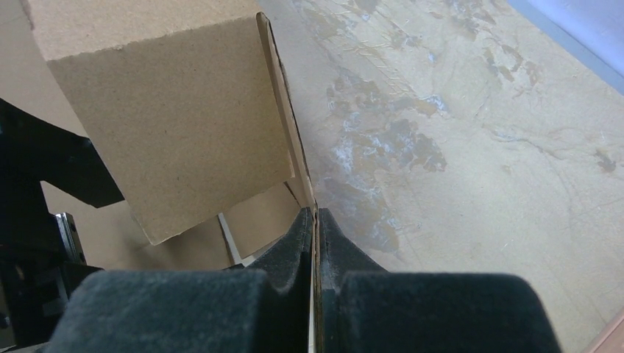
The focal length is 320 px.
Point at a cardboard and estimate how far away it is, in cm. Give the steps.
Location: (157, 65)
Edges: (83, 127), (259, 39)
Size in the image = sqrt((259 - 83)^2 + (127 - 39)^2) = 197 px
Physical size ≈ 6.1 cm
Distance from the camera = focal length * physical size / size in the image = 320 * 6.1 / 197 = 9.9 cm
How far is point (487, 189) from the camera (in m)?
0.276
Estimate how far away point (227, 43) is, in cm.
10.3
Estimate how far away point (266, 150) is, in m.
0.127
